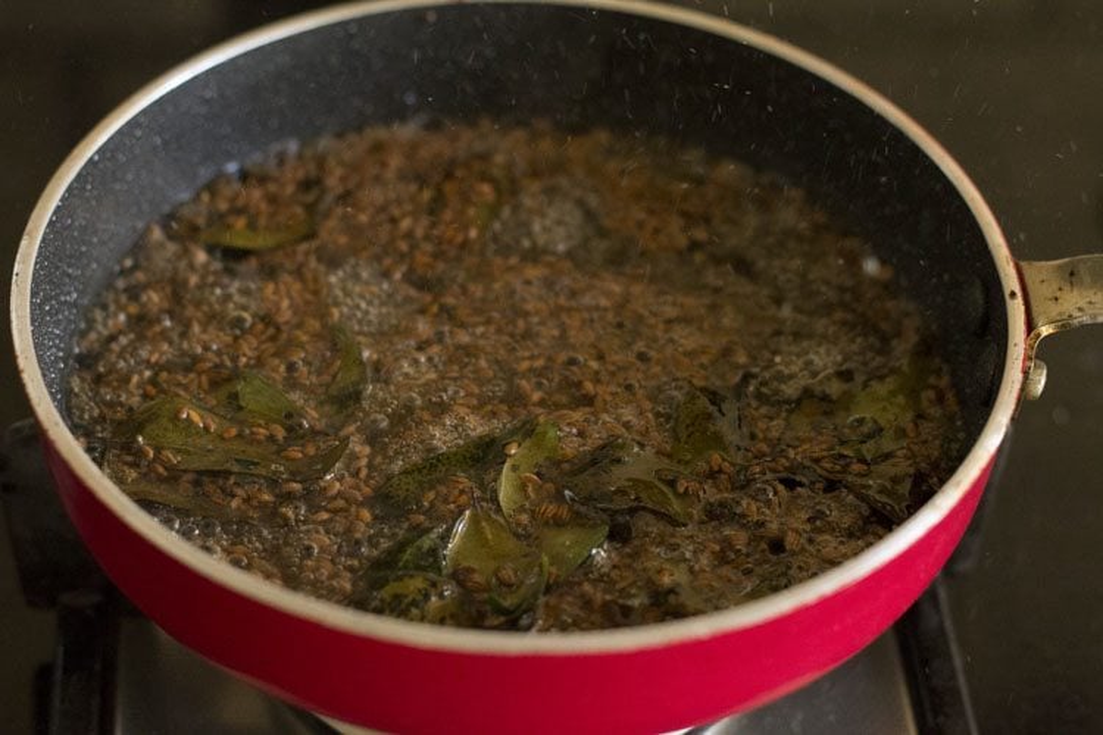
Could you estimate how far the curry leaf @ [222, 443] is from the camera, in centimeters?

41.9

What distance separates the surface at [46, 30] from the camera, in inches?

21.2

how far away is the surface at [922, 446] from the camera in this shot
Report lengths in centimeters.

42.3

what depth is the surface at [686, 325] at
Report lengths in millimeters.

457

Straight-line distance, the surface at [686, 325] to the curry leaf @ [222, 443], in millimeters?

106

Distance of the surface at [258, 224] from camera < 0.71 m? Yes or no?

Yes

